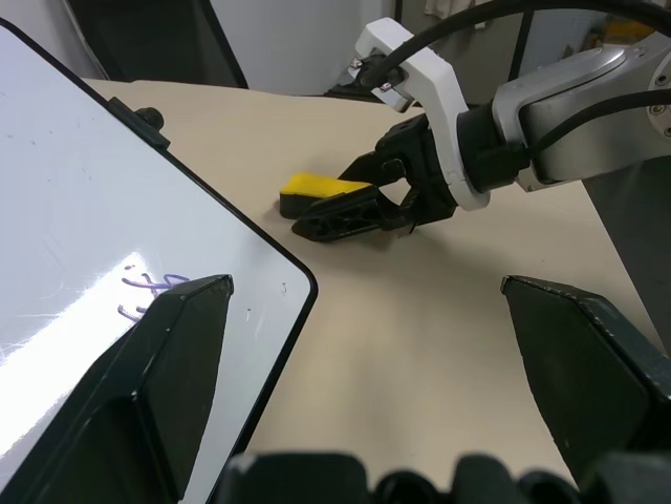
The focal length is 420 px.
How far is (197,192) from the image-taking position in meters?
0.196

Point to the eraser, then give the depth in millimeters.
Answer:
(320,188), 297 millimeters

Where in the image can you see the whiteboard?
(95, 210)

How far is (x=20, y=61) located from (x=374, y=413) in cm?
21.7

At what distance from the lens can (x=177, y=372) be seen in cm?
6.8

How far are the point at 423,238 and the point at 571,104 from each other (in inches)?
5.13

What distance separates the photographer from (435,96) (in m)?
0.223

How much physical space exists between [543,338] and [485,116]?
0.587ft

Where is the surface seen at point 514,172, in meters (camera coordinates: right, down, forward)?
(0.102, -0.047, 0.233)

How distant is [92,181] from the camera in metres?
0.163

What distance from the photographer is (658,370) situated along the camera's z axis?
6.0 centimetres

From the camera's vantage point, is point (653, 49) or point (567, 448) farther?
point (653, 49)

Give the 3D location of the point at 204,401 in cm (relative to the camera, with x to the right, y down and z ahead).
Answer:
(-2.6, 2.9, 8.2)

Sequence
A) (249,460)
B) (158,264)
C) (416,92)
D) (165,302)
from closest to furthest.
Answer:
(249,460) < (165,302) < (158,264) < (416,92)

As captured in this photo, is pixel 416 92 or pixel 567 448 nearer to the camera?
pixel 567 448

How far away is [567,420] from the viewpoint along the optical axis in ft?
0.250

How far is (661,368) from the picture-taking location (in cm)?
6.1

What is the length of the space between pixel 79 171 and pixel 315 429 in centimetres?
14.7

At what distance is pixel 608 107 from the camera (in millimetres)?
194
